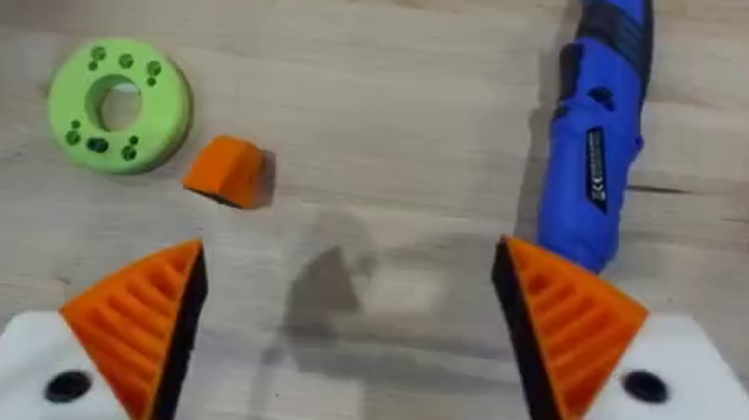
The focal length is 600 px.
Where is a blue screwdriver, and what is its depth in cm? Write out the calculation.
Pixel: (596, 119)
Endpoints: (556, 107), (639, 124)
Size in the image = √((639 − 556)² + (124 − 107)²) = 85 px
Physical size ≈ 4.8 cm
Depth = focal length × physical size ÷ size in the image = 600 × 4.8 ÷ 85 = 33.9 cm
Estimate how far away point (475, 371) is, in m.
0.388
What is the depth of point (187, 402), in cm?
39.5
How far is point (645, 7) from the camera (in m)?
0.365
